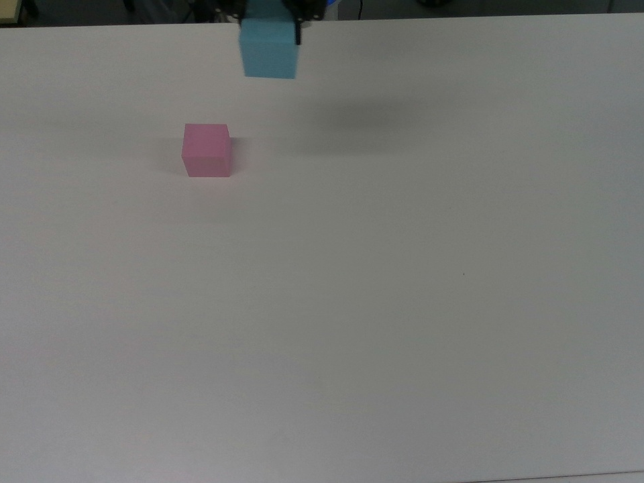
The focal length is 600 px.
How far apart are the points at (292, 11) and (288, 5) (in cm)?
1.4
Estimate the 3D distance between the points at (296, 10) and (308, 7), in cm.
1.5
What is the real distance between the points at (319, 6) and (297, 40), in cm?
6.1
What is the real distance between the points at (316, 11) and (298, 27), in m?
0.038
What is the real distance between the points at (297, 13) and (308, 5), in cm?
1.6
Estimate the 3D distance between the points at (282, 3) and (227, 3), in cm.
6.6
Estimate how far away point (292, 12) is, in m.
0.643
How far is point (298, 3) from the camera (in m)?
0.655
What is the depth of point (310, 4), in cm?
64.8
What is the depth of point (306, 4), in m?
0.649
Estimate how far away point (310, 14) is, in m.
0.644
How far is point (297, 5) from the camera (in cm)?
63.5
